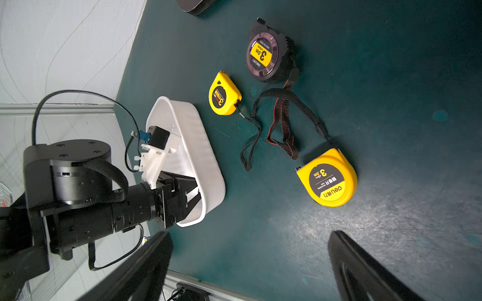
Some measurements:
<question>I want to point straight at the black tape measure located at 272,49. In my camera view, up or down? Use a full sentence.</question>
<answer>For the fingers to point right at the black tape measure located at 272,49, the wrist-cam view says move up.</answer>
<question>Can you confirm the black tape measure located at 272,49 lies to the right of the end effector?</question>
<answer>Yes.</answer>
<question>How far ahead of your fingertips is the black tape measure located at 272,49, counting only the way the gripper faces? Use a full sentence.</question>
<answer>Counting only the direction the gripper points, the black tape measure located at 272,49 is ahead of the jaw tips by 0.17 meters.</answer>
